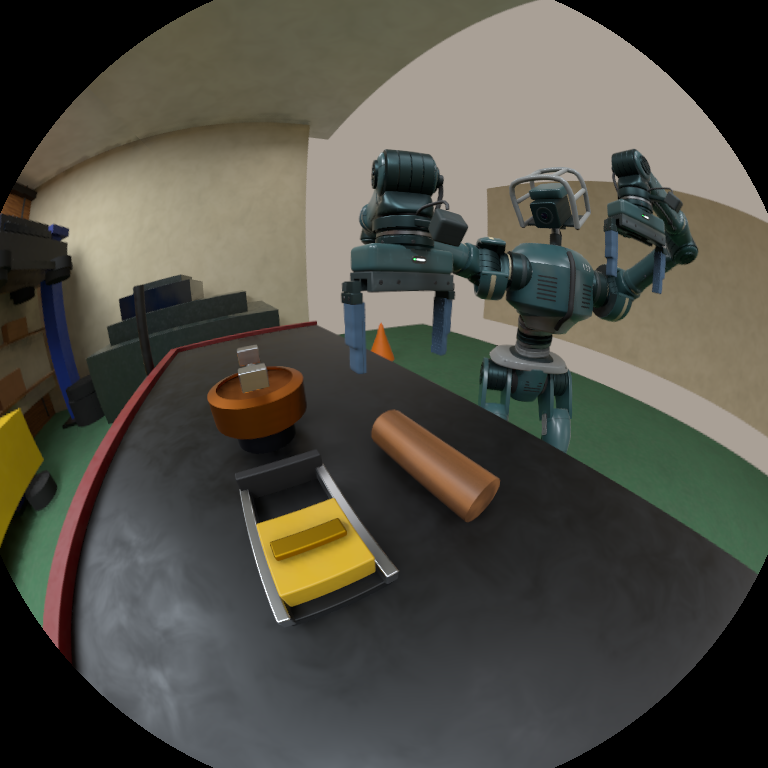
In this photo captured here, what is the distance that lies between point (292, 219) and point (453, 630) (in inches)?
168.42

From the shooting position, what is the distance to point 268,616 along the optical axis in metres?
0.131

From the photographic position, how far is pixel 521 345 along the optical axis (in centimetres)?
75.3

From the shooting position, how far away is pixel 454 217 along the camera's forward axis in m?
0.162

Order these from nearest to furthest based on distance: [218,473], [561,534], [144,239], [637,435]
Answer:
[561,534] < [218,473] < [637,435] < [144,239]

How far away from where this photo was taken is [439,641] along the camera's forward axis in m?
0.119

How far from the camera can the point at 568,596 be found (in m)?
0.128

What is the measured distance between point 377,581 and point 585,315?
0.749 m

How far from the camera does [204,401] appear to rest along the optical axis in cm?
47.2

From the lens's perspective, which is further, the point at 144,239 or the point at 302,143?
the point at 302,143

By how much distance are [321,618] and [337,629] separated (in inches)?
0.65

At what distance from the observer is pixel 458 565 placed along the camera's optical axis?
0.186m

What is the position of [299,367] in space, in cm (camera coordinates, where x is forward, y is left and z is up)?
(65.8, 22.8, 4.5)

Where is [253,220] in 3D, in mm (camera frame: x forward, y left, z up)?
(2813, 1904, 2385)

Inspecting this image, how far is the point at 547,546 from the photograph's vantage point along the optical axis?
186mm

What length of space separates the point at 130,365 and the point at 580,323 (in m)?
7.487

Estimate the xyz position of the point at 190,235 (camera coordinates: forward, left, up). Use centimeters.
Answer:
(238.3, 271.8, 208.6)

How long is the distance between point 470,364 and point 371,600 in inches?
130.15

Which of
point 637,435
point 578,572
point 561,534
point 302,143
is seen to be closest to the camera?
point 578,572

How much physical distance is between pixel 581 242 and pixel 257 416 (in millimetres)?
6624

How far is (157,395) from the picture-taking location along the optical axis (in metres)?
0.491

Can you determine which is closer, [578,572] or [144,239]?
[578,572]

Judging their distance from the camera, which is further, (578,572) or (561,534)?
(561,534)
